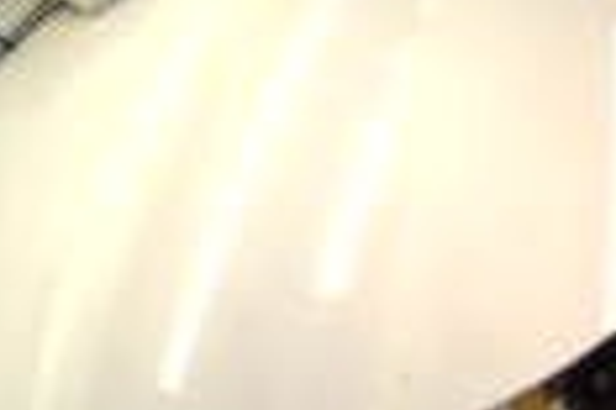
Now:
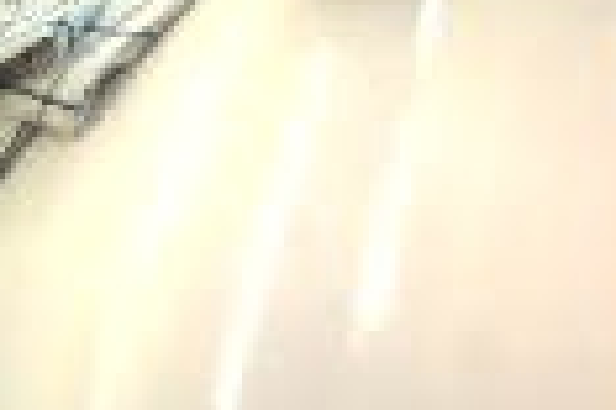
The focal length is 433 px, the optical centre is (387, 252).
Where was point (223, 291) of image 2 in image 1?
[221, 158]
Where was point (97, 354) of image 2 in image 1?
[85, 209]
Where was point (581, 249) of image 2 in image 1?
[551, 171]
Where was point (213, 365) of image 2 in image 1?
[200, 223]
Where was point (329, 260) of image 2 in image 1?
[324, 141]
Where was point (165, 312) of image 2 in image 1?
[161, 172]
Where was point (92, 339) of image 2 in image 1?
[82, 194]
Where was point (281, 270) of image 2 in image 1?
[279, 145]
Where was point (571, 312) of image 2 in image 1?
[536, 221]
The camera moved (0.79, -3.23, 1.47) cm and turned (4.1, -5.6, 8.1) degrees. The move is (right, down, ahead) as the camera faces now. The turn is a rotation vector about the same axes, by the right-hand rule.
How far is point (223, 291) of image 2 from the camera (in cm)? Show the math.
Same point in image 1: (221, 158)
Lens distortion: too large to triangulate
Depth by eye ≈ 15.6 cm
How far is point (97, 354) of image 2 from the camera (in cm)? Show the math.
Same point in image 1: (85, 209)
Lens distortion: too large to triangulate
Depth by eye ≈ 14.8 cm
